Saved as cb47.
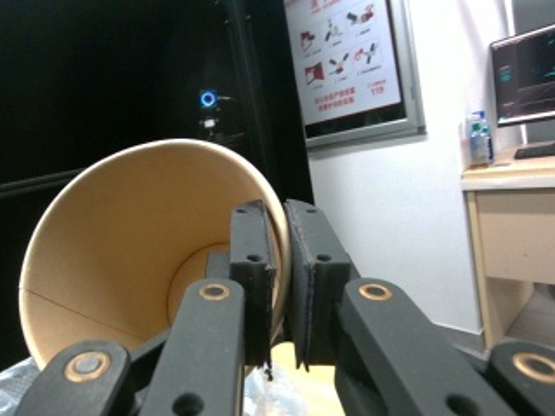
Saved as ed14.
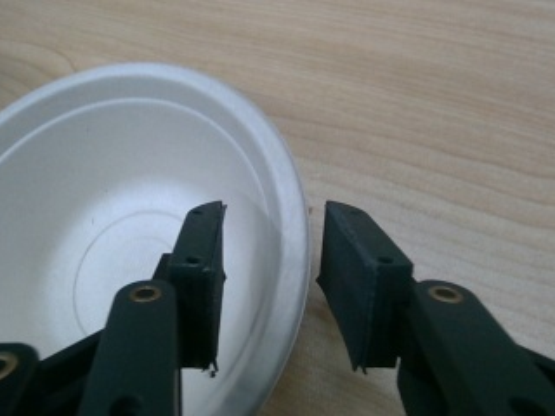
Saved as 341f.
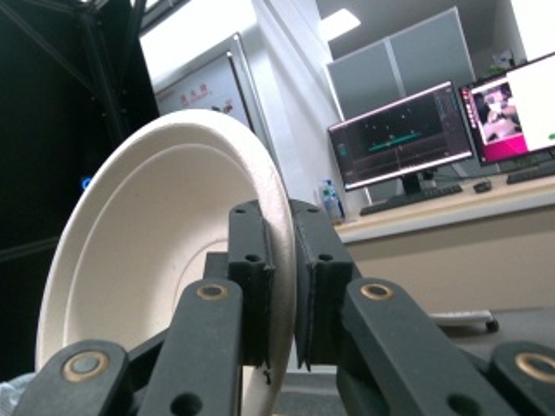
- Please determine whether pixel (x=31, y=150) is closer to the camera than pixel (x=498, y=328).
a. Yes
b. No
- a. Yes
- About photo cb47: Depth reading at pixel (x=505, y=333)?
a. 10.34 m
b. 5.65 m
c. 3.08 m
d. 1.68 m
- d. 1.68 m
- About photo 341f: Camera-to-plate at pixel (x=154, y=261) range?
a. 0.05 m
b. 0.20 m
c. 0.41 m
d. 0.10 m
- b. 0.20 m
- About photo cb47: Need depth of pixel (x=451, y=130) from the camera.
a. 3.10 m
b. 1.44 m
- b. 1.44 m
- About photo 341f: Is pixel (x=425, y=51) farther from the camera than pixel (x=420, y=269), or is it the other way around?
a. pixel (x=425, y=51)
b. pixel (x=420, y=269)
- a. pixel (x=425, y=51)
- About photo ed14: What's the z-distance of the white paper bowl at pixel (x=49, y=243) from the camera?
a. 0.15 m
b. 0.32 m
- a. 0.15 m
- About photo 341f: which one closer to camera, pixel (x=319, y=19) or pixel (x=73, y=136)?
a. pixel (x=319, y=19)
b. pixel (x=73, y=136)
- b. pixel (x=73, y=136)
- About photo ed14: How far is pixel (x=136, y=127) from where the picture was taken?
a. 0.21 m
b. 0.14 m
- b. 0.14 m
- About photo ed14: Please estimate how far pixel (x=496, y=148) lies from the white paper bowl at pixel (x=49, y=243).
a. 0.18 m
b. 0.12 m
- a. 0.18 m
